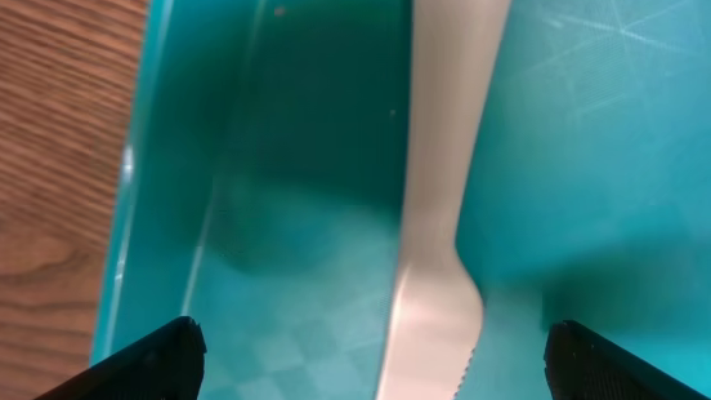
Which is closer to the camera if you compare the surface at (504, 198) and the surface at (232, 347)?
The surface at (504, 198).

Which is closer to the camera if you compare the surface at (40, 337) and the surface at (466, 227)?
The surface at (466, 227).

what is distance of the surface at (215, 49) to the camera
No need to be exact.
Roughly 10 cm.

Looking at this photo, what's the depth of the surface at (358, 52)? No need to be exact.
Roughly 10 cm.

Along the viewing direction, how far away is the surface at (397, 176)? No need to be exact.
Roughly 10 cm.

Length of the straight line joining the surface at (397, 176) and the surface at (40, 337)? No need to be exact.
Roughly 13 cm.

